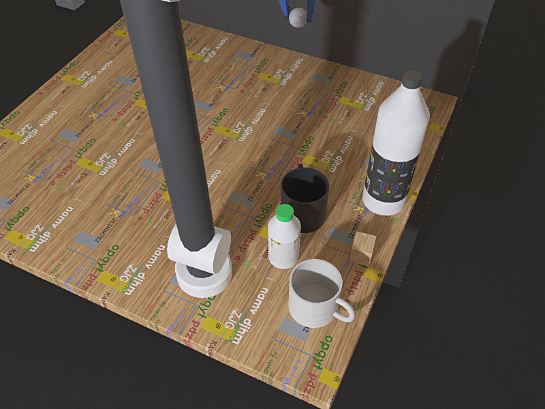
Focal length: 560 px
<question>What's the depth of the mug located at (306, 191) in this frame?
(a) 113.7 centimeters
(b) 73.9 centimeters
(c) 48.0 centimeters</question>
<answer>(a)</answer>
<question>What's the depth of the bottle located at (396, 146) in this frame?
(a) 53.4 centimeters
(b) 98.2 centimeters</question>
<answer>(b)</answer>
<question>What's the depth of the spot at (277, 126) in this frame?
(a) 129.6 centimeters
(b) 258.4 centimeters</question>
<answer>(a)</answer>
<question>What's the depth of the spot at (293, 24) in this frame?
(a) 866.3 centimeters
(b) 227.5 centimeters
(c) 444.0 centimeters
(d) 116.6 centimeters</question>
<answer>(d)</answer>
